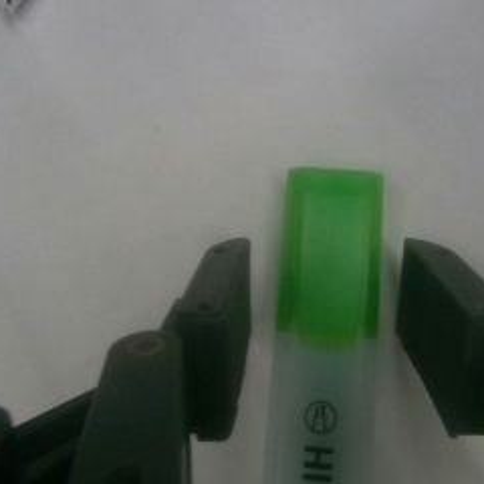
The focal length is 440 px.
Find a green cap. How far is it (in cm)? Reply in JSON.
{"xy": [331, 226], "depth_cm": 10.4}
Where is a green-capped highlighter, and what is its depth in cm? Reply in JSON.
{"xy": [323, 378], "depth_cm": 10.0}
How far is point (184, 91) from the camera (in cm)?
12.3
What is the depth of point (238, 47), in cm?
12.4
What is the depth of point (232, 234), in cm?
11.7
